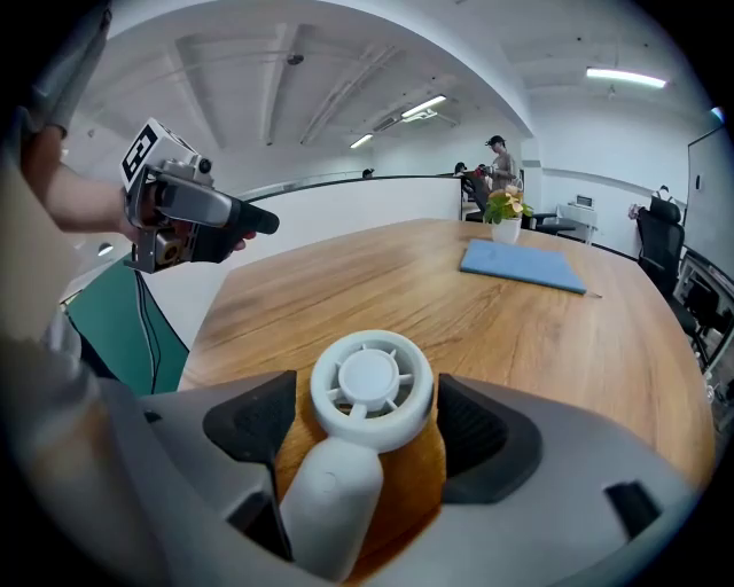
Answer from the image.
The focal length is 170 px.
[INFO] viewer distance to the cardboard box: cardboard box not visible
[INFO] farther-by the spot at (485, 216) vs the spot at (218, 310): 9.5 cm
[INFO] potted plant (x, y): (505, 211)
